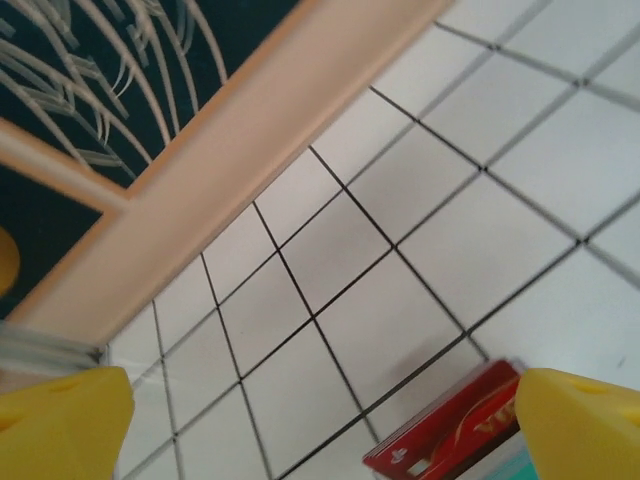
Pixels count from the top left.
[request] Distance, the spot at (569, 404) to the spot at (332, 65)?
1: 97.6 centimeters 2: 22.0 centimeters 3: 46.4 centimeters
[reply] 3
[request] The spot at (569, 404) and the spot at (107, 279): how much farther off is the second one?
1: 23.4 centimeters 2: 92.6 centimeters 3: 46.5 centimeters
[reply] 3
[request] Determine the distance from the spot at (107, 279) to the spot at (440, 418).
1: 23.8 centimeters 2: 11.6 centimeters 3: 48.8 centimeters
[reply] 3
